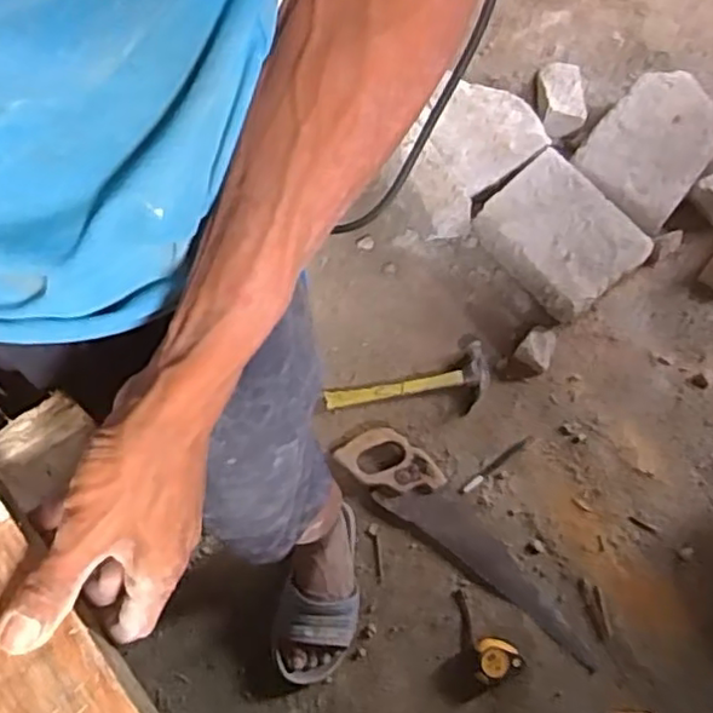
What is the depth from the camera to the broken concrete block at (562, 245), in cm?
130.7
